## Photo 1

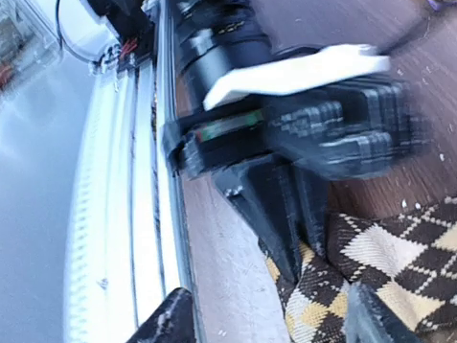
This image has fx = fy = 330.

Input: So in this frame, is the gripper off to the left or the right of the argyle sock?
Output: Left
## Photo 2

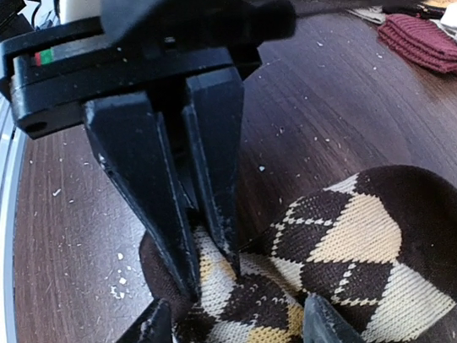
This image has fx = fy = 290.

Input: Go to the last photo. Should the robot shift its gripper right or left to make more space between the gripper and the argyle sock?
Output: Left
